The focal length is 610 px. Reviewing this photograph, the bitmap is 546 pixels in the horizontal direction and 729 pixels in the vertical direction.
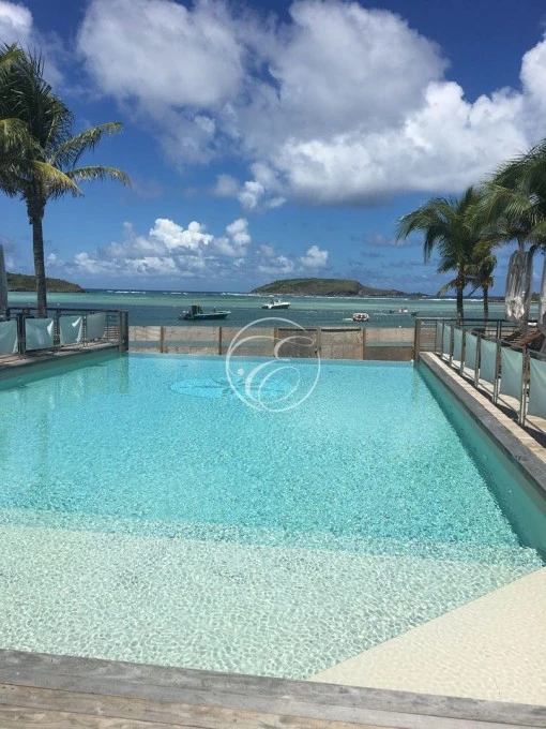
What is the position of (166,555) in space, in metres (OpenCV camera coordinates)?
(-0.76, 1.36, 4.32)

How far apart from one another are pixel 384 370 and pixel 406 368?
81 cm

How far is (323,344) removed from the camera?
18.0 metres

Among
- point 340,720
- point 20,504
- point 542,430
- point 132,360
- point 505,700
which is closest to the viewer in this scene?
point 340,720

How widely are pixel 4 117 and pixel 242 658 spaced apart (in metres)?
16.8

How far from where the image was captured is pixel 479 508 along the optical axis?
5.53 m

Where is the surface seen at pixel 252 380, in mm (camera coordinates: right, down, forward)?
(-484, 360, 14070)

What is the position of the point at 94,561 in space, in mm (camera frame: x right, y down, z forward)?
(-1231, 1356, 4191)

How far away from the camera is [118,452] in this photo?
7262mm

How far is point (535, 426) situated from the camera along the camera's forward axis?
23.3 ft

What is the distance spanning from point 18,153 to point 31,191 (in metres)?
2.79

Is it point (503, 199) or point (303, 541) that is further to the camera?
point (503, 199)

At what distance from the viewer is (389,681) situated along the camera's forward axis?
108 inches

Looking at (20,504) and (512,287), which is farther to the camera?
(512,287)

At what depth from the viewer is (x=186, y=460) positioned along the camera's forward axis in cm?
699

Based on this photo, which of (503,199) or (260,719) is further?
(503,199)

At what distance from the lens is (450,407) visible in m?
10.2

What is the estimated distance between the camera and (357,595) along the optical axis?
3756mm

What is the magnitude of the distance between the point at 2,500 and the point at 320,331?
13043mm

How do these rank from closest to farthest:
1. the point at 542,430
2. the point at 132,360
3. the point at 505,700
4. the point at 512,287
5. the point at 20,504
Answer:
the point at 505,700 → the point at 20,504 → the point at 542,430 → the point at 512,287 → the point at 132,360

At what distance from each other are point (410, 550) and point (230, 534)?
1.39 metres

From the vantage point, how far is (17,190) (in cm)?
1655

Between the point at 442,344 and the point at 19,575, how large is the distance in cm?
1305
